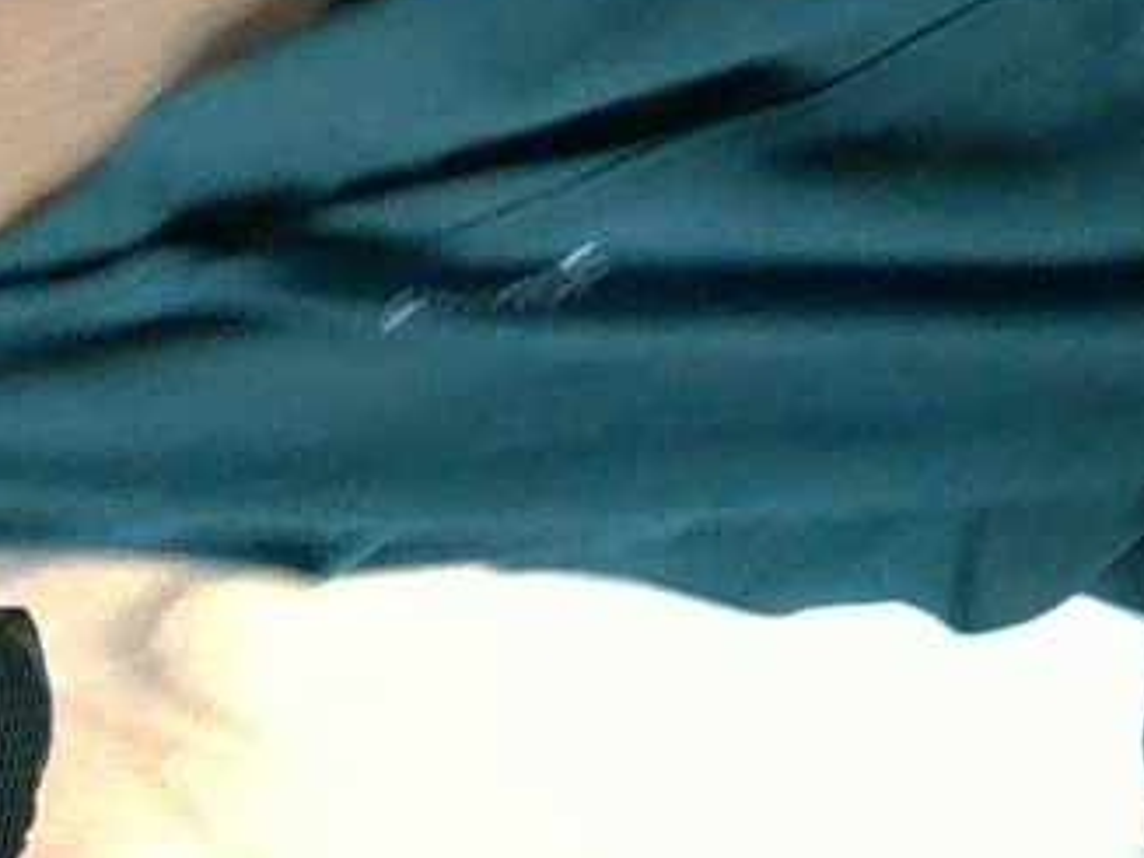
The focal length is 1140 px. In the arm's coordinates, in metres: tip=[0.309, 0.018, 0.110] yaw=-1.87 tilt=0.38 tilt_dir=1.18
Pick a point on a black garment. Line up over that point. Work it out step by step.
Black garment: at (813, 215)
Where the gripper would land: (833, 285)
Gap right in the picture ≈ -0.004 m
Gap up in the picture ≈ 0.011 m
Picture right, in the arm's axes = (cos(yaw), sin(yaw)) = (cos(-1.87), sin(-1.87)) = (-0.295, -0.956)
Picture up, in the arm's axes = (-sin(yaw), cos(yaw)) = (0.956, -0.295)
Move = gap right × picture right + gap up × picture up = -0.004 × (-0.295, -0.956) + 0.011 × (0.956, -0.295) = (0.012, 0.001) m
Goal = tip + move = (0.309, 0.018) + (0.012, 0.001) = (0.321, 0.019) m
Distance to move = √(0.012² + 0.001²) = 0.012 m
Lined up before moving (within 0.02 m)? 0.012 < 0.02, so yes
